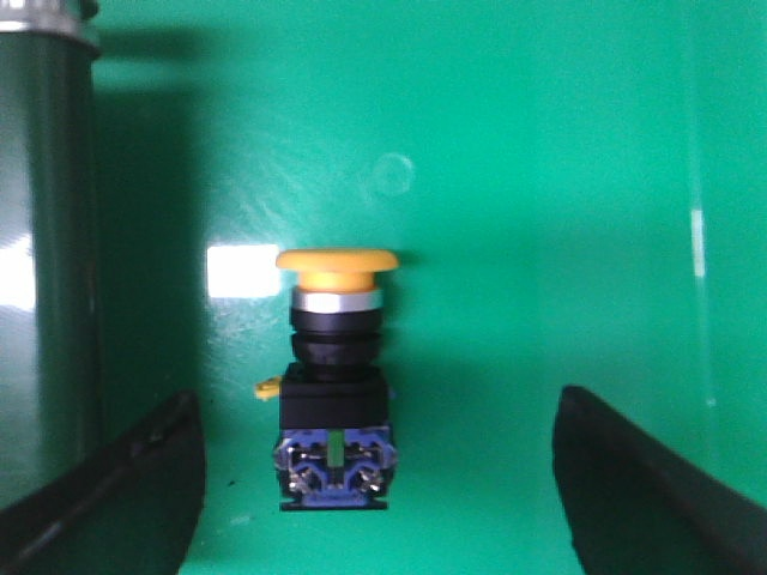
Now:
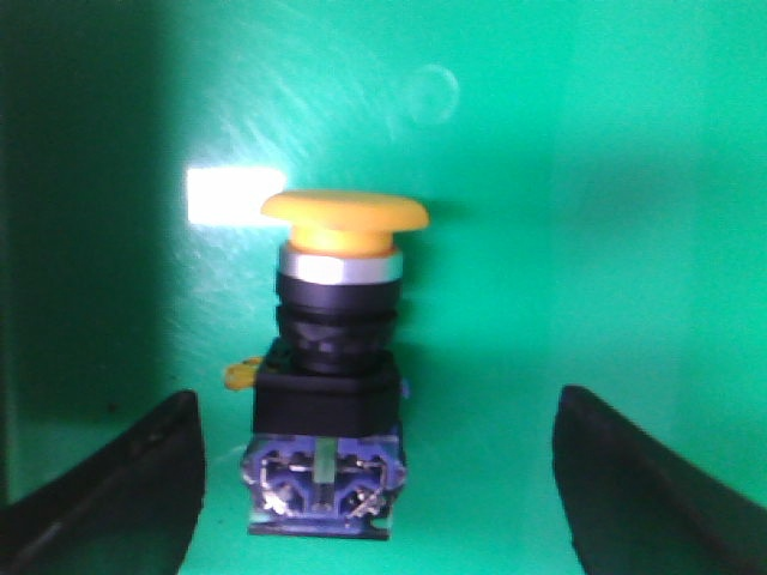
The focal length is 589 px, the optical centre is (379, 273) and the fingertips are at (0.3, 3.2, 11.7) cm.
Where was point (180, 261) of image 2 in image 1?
[212, 309]
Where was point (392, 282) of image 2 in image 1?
[376, 309]
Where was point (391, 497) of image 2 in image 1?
[387, 475]
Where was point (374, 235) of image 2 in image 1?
[360, 275]
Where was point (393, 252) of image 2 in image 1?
[375, 288]
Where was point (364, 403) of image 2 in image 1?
[362, 401]
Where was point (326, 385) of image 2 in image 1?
[332, 389]
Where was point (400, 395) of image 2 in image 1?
[389, 396]
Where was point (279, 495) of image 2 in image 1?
[302, 478]
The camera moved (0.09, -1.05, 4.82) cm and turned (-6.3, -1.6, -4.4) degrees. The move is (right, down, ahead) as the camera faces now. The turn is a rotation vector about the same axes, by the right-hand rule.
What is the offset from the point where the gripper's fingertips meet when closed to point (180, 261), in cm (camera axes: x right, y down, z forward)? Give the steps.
Match in image 1: (212, 309)
Lens distortion: small
With the camera's turn undone = (212, 309) rotated by (6.3, 1.6, 4.4) degrees = (230, 232)
Shift in x = 230 − 180 = 50 px
Pixels from centre = 230 − 379 = -149 px
Depth = (focal length × move right − pixels from centre × move ahead) / shift = (589 × 0.09 − (-149) × 4.82) / 50 = (53.01 − (-718.18)) / 50 = 771.19 / 50 = 15.4 cm
Right of the camera = (x − centre x) × depth / focal length = (180 − 379) × 15.4 / 589 = -5.2 cm
Down from the camera = (y − centre y) × depth / focal length = (261 − 273) × 15.4 / 589 = -0.3 cm
From the fingertips = (right, down, depth) − fingertips = (-5.2, -0.3, 15.4) − (0.3, 3.2, 11.7) = (-5.5, -3.5, 3.7) cm
Between the fingers? no
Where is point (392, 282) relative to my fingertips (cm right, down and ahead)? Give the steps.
Match in image 1: (376, 309)
Lens distortion: small
With the camera's turn undone = (376, 309) rotated by (6.3, 1.6, 4.4) degrees = (392, 245)
Shift in y = 245 − 282 = -37 px
Pixels from centre = 245 − 273 = -28 px
Depth = (focal length × move down − pixels from centre × move ahead) / shift = (589 × (-1.05) − (-28) × 4.82) / (-37) = (-618.45 − (-134.96)) / (-37) = -483.49 / (-37) = 13.1 cm
Right of the camera = (x − centre x) × depth / focal length = (392 − 379) × 13.1 / 589 = 0.3 cm
Down from the camera = (y − centre y) × depth / focal length = (282 − 273) × 13.1 / 589 = 0.2 cm
From the fingertips = (right, down, depth) − fingertips = (0.3, 0.2, 13.1) − (0.3, 3.2, 11.7) = (0.0, -3.0, 1.4) cm
Between the fingers? no
